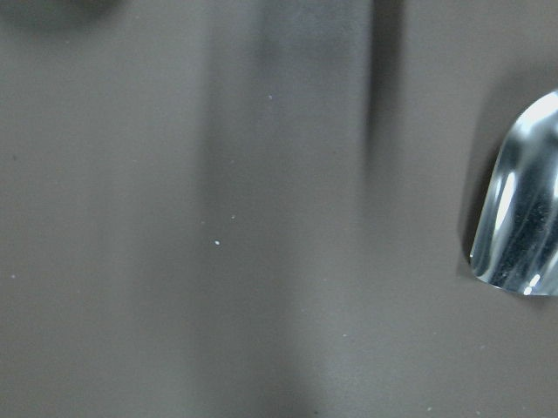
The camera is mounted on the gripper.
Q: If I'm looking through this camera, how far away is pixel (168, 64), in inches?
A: around 12.3 inches
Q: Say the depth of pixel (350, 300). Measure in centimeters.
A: around 30.4 centimeters
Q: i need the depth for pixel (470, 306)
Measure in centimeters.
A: around 29.9 centimeters
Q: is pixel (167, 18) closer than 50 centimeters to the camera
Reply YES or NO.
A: YES
